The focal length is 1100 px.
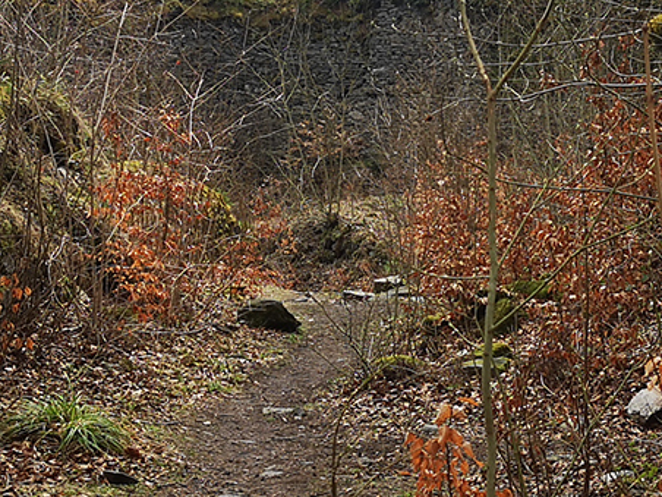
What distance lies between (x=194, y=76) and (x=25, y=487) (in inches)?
456

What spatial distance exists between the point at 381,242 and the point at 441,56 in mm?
3326

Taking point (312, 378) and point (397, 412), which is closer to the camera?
point (397, 412)

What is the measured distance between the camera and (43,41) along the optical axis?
28.4ft

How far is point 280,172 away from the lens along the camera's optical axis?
17670 mm

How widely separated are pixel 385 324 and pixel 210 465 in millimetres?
2509

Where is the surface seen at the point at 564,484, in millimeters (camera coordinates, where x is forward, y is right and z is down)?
(5041, 1063, 1058)

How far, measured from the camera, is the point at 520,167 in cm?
862

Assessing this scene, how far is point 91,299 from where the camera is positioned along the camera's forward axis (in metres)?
8.51

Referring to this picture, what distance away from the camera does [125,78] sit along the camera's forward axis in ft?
31.9

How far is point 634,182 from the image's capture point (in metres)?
5.67

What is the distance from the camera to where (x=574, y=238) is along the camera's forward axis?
6.58 m

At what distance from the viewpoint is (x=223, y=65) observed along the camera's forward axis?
18.7 m

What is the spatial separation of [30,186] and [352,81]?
34.5 feet

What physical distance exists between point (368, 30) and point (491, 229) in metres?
17.1

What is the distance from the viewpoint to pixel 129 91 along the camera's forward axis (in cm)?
997

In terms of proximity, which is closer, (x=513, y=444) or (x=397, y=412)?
(x=513, y=444)

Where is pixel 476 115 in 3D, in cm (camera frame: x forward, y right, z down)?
(1084, 145, -133)

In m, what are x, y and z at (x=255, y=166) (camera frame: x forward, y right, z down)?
(17.53, -1.18, -1.32)

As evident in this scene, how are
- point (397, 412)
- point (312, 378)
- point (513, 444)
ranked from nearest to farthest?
1. point (513, 444)
2. point (397, 412)
3. point (312, 378)

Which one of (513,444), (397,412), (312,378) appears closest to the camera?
(513,444)

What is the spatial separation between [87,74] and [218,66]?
8984 mm
